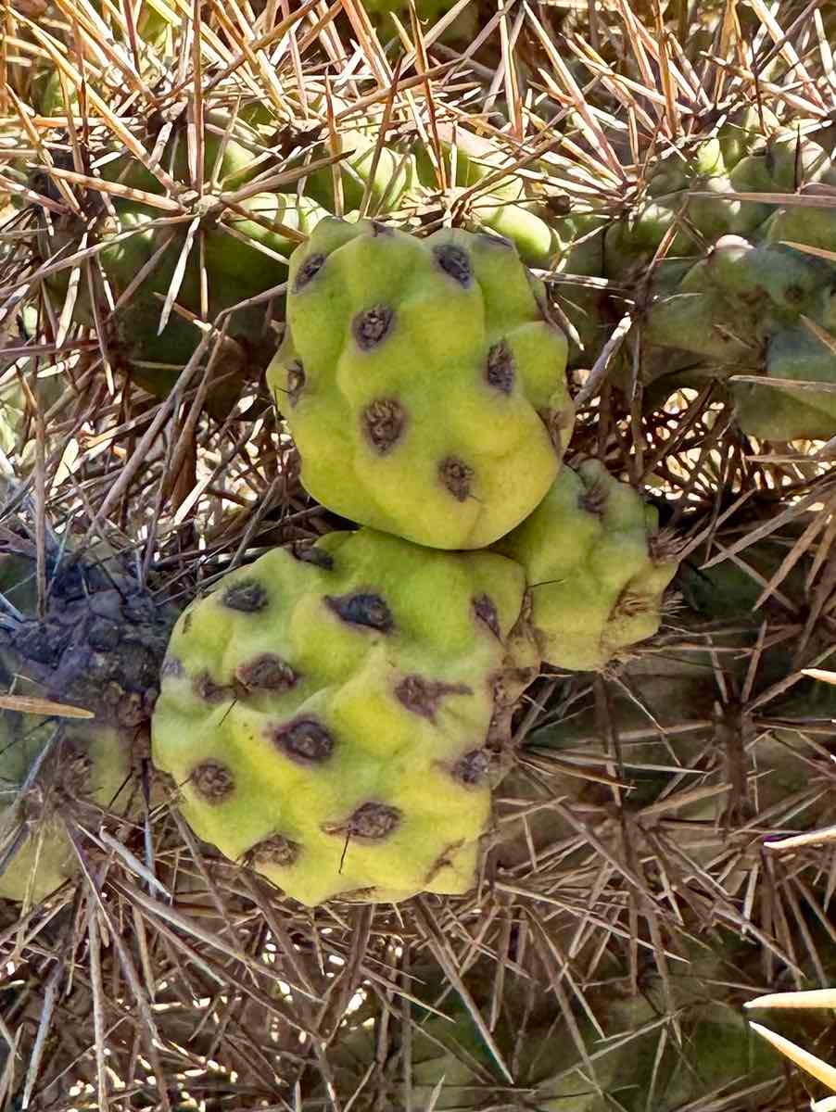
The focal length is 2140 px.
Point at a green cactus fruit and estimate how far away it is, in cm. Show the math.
Pixel: (343, 713)
Edges: (252, 866), (439, 552)
Apparent size = √((439 − 252)² + (866 − 552)²) = 365 px
Physical size ≈ 2.9 cm
Depth = focal length × physical size / apparent size = 2140 × 2.9 / 365 = 17.0 cm
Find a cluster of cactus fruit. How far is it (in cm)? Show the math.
Pixel: (410, 596)
Edges: (315, 902), (492, 240)
Apparent size = √((492 − 315)² + (902 − 240)²) = 685 px
Physical size ≈ 5.5 cm
Depth = focal length × physical size / apparent size = 2140 × 5.5 / 685 = 17.2 cm
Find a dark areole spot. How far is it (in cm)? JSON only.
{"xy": [368, 823], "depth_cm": 16.5}
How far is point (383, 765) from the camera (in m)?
0.17
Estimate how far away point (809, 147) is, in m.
0.19
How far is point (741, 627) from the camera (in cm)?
20.3
